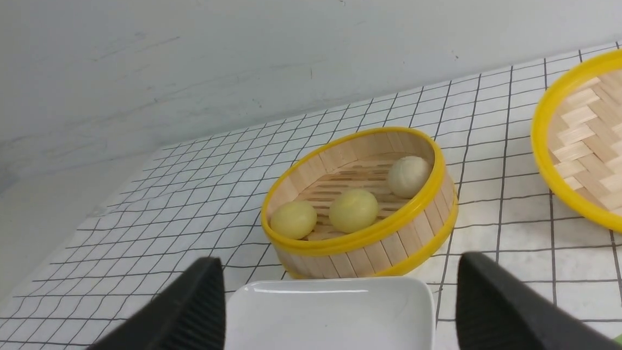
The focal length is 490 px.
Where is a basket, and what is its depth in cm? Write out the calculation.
Position in the image: (374, 254)
Edges: (273, 245), (449, 175)
Size in pixels = sqrt((449 - 273)^2 + (245 - 175)^2) = 189 px
Physical size: about 20.4 cm
Distance = focal length * physical size / size in pixels = 490 * 20.4 / 189 = 52.9 cm
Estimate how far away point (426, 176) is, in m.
0.546
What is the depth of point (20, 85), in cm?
124.7
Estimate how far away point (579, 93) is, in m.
0.525
